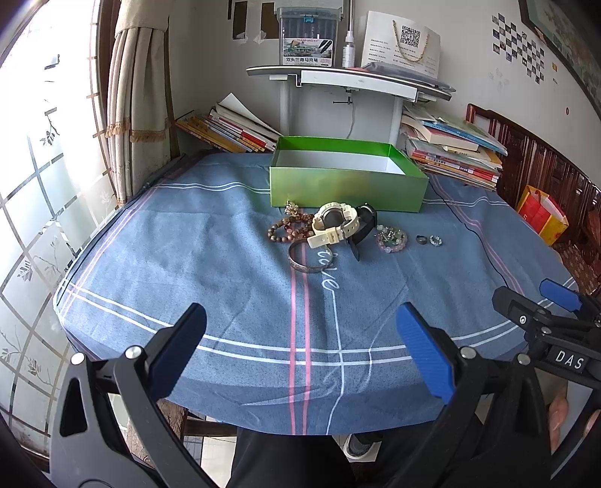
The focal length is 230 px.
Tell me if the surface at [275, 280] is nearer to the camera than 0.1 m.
Nope.
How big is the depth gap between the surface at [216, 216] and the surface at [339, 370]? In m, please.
0.182 m.
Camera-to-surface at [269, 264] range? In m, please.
0.282 m.
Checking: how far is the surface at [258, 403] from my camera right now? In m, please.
0.165 m.
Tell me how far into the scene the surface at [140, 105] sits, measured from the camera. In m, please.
0.330 m.
